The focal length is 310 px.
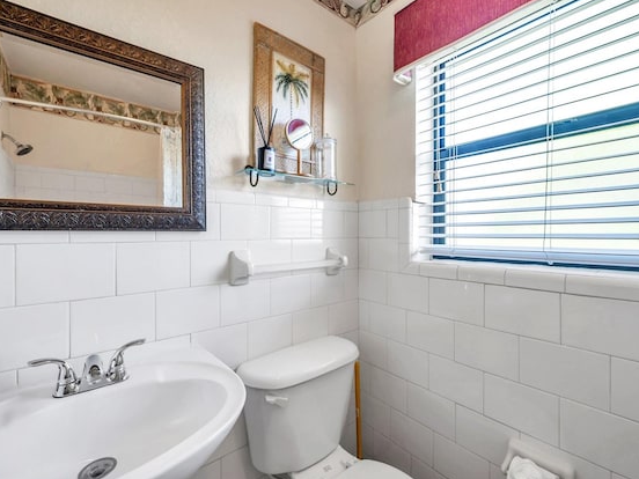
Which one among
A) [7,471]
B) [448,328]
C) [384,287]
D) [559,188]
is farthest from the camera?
[384,287]

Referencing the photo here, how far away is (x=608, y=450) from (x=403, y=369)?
64 centimetres

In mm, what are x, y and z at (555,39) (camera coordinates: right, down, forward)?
(730, -622, 972)

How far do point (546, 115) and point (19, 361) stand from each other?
1.66 m

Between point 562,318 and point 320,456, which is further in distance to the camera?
point 320,456

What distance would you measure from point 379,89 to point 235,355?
4.34 ft

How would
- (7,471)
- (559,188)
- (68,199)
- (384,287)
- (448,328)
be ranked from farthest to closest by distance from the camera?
(384,287)
(448,328)
(559,188)
(68,199)
(7,471)

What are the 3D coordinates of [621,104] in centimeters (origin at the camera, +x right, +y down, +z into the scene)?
(84, -38, 88)

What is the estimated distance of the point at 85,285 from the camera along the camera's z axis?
32.2 inches

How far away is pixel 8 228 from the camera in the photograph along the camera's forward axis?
708 mm

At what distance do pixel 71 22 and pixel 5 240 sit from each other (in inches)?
23.8

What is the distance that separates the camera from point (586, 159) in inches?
36.0

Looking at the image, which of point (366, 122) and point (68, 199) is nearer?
point (68, 199)

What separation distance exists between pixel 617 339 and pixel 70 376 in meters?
1.40

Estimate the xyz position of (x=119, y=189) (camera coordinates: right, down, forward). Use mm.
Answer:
(-588, -148, 873)

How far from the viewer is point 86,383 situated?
760 millimetres

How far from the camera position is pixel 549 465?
36.3 inches

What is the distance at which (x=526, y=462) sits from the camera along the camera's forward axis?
0.93 metres

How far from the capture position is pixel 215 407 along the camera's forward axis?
78cm

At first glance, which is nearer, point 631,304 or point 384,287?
point 631,304

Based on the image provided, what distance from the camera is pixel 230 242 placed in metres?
1.10

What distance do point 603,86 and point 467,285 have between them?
707 millimetres

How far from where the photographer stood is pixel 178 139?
973 mm
